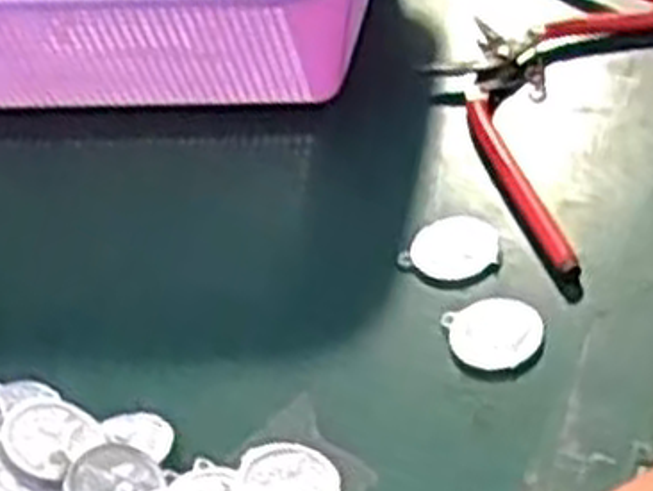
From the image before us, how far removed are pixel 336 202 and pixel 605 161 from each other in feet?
0.327

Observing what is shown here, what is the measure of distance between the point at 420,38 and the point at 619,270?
0.538 ft

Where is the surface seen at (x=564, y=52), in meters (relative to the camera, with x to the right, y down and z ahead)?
(0.096, -0.078, 0.535)

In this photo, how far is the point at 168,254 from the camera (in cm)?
47.9

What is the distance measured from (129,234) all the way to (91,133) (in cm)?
6.6

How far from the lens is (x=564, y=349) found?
41.9cm

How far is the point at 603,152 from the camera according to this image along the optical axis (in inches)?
19.14

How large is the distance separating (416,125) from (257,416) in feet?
0.500

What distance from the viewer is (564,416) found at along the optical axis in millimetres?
397

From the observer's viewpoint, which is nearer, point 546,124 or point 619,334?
point 619,334

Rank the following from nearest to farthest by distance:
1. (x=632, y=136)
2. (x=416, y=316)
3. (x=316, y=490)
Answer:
(x=316, y=490), (x=416, y=316), (x=632, y=136)

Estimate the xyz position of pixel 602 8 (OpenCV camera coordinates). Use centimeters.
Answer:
(11.4, -9.8, 54.6)

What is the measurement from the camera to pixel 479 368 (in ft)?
1.377

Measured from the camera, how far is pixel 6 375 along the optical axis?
0.451m

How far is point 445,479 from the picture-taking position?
0.391 m

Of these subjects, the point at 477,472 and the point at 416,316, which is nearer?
the point at 477,472

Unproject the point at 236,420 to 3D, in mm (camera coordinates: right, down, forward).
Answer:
(-28, 55, 424)

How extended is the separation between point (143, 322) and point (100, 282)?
2.4 cm

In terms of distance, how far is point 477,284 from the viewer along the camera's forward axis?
0.444m

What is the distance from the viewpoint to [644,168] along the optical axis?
1.579 ft

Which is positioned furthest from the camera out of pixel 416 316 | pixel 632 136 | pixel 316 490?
pixel 632 136

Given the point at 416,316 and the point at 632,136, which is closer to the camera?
the point at 416,316

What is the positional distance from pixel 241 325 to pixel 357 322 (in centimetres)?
3.9
